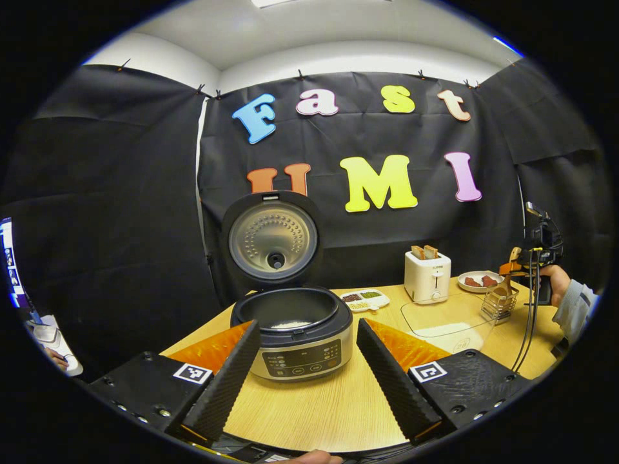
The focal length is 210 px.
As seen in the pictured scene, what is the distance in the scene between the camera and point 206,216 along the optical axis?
0.97m

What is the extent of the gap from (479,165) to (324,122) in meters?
0.80

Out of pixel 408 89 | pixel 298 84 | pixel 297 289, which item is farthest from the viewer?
pixel 298 84

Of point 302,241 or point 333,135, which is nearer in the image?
point 302,241

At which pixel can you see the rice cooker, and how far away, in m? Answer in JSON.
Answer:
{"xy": [296, 335], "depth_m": 0.275}

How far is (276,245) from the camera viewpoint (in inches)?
18.59

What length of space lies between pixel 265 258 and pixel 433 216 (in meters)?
0.73

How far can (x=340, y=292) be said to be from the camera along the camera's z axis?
0.76 metres

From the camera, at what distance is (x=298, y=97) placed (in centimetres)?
88.8

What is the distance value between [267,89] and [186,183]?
752 mm

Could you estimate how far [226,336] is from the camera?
0.11m

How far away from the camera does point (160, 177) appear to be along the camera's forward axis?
750 millimetres

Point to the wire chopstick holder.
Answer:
(498, 302)

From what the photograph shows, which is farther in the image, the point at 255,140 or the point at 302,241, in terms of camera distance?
the point at 255,140

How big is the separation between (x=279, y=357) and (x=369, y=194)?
796mm

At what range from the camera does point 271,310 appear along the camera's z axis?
0.39 meters

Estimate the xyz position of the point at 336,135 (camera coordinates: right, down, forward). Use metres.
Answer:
(0.125, -0.525, 0.883)

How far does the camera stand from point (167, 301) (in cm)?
73.6

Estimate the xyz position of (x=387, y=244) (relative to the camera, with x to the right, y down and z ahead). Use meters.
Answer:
(0.337, 0.062, 0.848)
